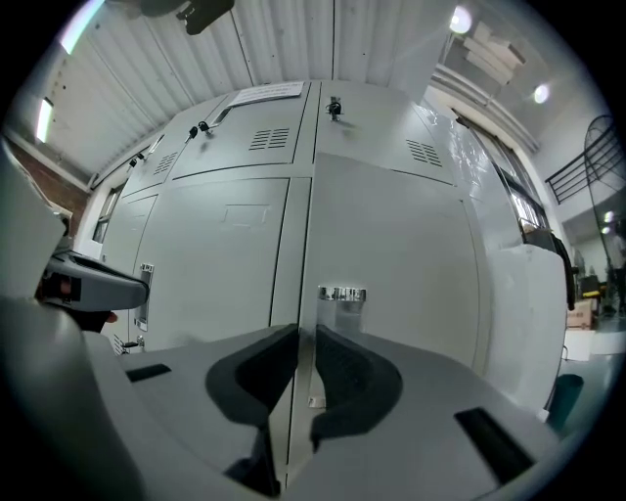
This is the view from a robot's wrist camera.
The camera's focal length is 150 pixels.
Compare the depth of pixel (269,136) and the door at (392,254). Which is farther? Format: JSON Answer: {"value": "pixel (269,136)"}
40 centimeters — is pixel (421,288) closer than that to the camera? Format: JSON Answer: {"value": true}
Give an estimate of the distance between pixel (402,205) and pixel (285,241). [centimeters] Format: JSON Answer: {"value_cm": 15.2}
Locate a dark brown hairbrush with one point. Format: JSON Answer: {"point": null}
